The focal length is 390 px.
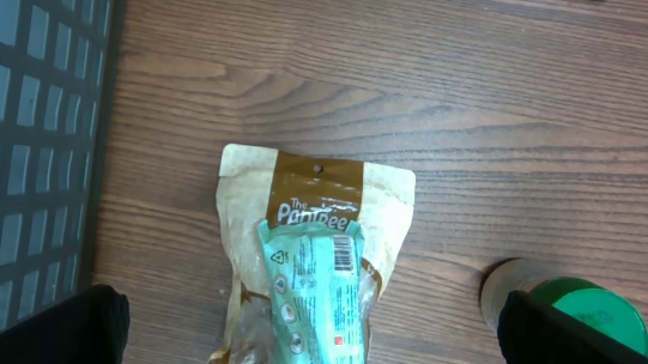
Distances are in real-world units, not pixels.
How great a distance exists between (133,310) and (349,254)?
0.186m

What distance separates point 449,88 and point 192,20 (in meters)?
0.218

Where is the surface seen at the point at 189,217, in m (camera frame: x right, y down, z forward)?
(-0.109, 0.029, 0.314)

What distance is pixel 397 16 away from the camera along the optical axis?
1.033 feet

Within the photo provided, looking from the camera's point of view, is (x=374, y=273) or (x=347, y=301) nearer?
(x=347, y=301)

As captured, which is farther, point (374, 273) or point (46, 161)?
point (374, 273)

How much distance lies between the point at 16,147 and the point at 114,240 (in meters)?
0.142

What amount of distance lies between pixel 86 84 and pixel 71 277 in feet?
0.431

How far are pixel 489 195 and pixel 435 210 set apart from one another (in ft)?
0.148

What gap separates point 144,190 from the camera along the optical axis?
312 millimetres

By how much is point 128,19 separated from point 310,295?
264mm

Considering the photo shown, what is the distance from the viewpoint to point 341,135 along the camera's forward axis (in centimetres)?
31.5

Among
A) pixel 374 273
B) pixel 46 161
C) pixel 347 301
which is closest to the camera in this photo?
pixel 46 161

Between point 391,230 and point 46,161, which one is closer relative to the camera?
point 46,161

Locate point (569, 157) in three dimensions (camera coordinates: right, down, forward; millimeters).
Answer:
(198, -20, 319)

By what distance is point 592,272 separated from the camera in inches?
12.63

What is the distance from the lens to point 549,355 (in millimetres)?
80

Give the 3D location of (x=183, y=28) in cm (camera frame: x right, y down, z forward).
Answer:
(-11.6, -12.7, 31.2)

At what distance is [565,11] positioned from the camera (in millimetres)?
317

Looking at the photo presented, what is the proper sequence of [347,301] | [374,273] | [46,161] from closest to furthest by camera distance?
[46,161], [347,301], [374,273]

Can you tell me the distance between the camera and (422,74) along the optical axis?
0.316 m

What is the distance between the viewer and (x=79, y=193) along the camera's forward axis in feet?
0.843

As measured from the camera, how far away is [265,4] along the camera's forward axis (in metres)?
0.313
